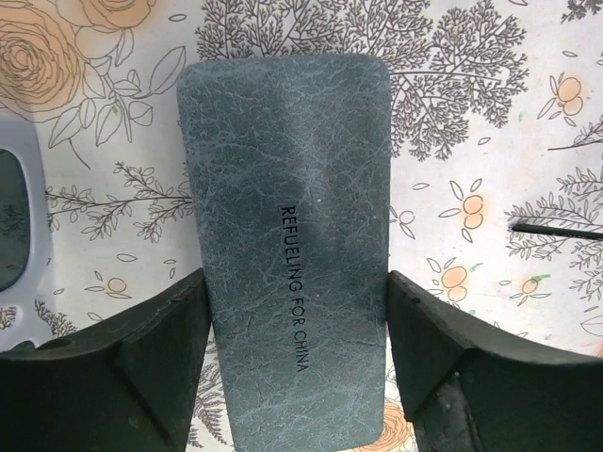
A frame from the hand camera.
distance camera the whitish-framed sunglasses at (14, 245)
Approx. 5.7 in.

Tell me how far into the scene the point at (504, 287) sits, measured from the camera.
Approx. 7.2 in.

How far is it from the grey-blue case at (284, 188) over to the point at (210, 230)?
Approx. 1.1 in.

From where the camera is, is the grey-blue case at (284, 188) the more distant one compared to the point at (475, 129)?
No.

